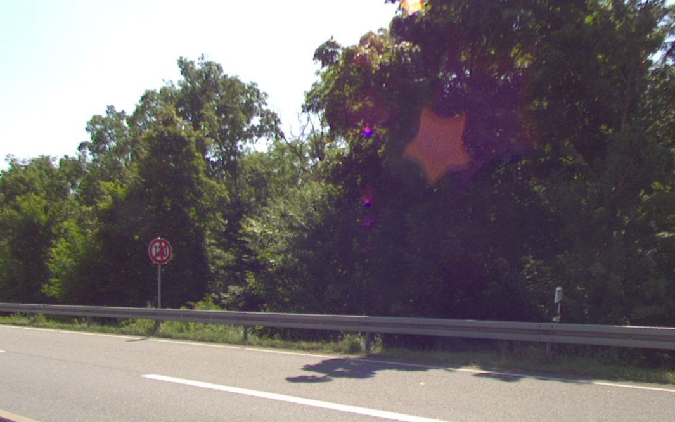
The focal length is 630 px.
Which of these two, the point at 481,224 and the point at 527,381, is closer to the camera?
the point at 527,381

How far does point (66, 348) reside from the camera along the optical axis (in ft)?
49.7

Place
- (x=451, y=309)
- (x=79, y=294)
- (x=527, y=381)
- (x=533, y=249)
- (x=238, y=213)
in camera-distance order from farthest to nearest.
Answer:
(x=238, y=213), (x=79, y=294), (x=533, y=249), (x=451, y=309), (x=527, y=381)

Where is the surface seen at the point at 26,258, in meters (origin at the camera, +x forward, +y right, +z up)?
(35.90, -17.31, -2.61)

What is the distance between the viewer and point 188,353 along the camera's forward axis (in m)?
13.5

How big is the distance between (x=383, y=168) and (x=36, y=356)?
9.80 m

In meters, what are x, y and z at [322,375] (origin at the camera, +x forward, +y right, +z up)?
(10.07, -0.23, -2.58)

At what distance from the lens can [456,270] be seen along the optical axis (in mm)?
19219

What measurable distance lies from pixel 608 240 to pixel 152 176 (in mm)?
21987

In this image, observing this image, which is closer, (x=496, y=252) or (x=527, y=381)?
(x=527, y=381)

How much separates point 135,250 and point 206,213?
381 centimetres

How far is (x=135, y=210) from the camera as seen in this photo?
29185 millimetres

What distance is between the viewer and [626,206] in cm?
1389

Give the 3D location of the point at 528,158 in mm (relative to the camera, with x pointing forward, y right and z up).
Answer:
(19194, 5795, 1546)

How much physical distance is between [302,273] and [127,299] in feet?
41.0

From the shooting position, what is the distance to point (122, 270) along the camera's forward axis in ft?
96.1

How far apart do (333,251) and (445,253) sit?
3368 millimetres

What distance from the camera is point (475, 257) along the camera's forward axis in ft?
52.2

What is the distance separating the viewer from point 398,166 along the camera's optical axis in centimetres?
1679

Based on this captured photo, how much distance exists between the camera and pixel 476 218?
1672 cm

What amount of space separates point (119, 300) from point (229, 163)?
495 inches

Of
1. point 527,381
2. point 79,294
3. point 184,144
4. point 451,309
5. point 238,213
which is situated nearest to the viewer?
point 527,381

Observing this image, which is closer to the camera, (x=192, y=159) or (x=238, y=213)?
(x=192, y=159)
